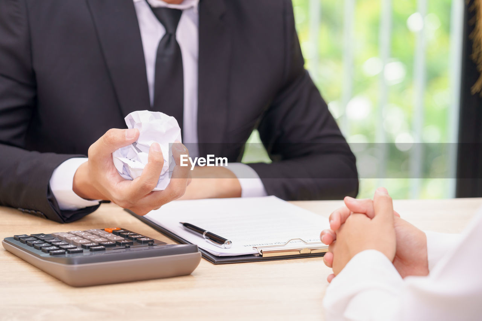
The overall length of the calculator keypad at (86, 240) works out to 15.9cm.
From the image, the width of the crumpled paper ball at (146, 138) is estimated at 8.7cm.
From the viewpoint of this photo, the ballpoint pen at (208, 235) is 84.6cm away.
